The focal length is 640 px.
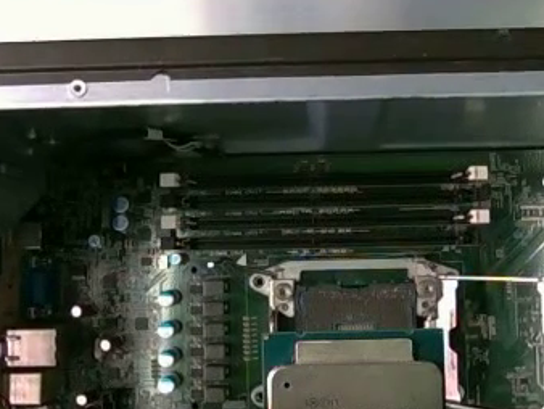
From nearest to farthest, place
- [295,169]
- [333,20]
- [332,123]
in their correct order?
1. [332,123]
2. [295,169]
3. [333,20]

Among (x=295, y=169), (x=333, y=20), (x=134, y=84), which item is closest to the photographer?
(x=134, y=84)

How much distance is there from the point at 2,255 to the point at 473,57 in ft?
0.760

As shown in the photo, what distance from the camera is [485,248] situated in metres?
0.310

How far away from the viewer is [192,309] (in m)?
0.321

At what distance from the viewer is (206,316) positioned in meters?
0.316

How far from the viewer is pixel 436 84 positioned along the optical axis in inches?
6.68

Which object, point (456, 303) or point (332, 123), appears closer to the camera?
point (332, 123)

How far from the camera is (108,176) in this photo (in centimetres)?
33.1

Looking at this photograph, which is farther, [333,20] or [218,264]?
[333,20]

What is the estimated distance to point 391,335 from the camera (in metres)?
0.161

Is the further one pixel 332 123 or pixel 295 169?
pixel 295 169

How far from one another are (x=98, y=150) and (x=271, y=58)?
153mm

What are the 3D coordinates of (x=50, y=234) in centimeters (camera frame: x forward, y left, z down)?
(32.2, 10.8, 1.5)

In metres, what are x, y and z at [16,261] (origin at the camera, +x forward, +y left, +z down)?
(0.314, 0.121, 0.027)

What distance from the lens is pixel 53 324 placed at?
0.309 m

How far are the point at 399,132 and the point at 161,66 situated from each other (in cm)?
13.6

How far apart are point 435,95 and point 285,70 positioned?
0.136ft

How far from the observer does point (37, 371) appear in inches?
11.83

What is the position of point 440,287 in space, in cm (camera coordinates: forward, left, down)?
(30.3, -8.2, 4.0)

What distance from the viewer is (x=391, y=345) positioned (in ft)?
0.518

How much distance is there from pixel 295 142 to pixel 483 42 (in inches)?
5.74

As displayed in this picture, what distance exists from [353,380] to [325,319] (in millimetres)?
159
